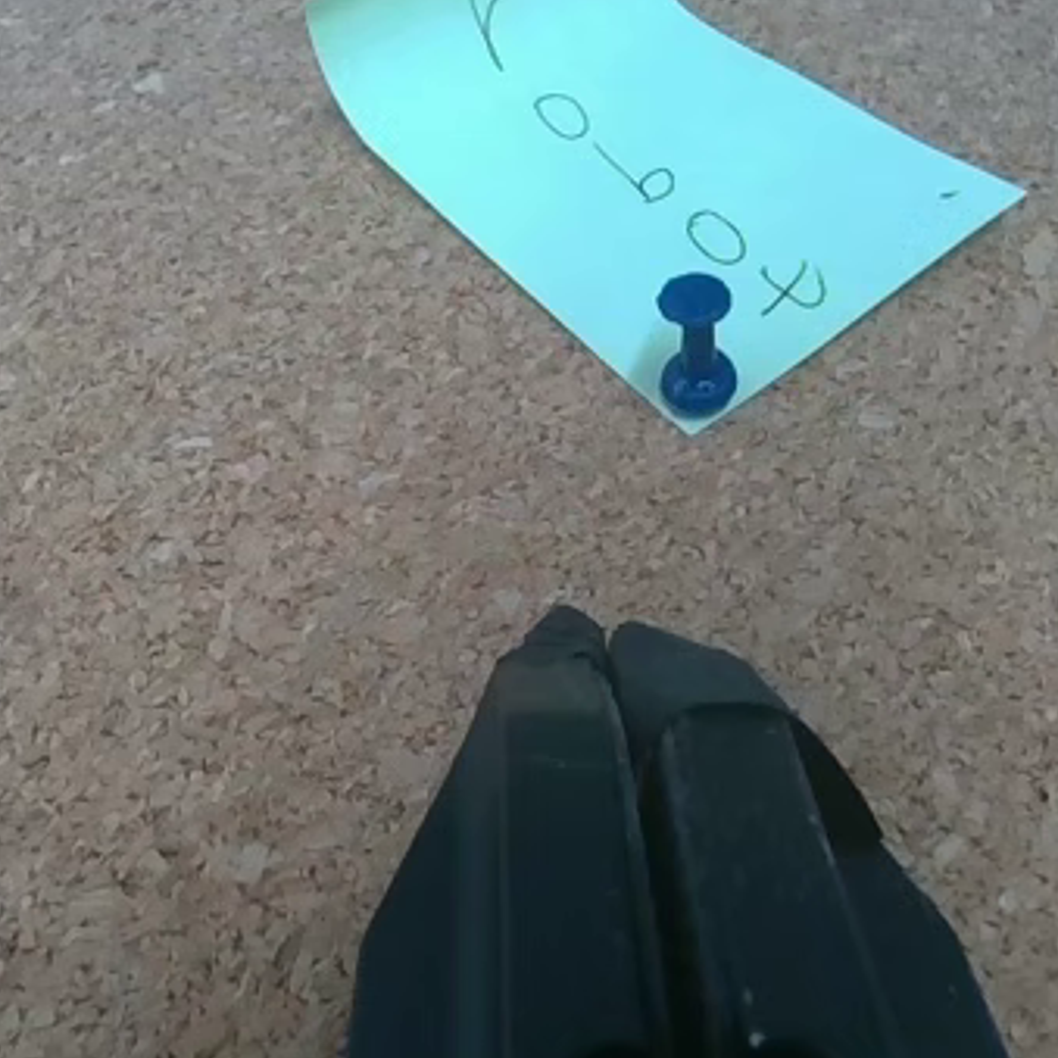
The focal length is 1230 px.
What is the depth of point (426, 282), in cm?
13.7
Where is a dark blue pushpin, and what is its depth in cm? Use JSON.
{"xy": [697, 385], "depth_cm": 12.5}
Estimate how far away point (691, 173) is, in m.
0.146
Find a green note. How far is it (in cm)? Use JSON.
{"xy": [613, 151], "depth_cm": 14.8}
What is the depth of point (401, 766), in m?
0.104
